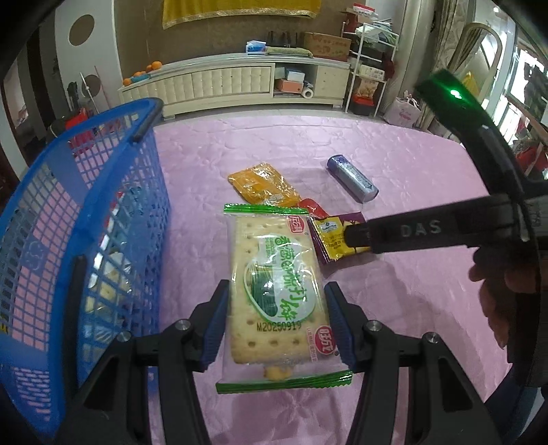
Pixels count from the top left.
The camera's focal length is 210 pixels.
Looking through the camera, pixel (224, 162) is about 10.7 in away.
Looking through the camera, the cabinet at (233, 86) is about 45.8 in away.
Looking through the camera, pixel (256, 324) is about 3.9 in away.
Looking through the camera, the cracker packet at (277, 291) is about 4.4 in away.
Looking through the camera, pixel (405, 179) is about 11.3 in away.
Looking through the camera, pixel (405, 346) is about 2.6 in away.
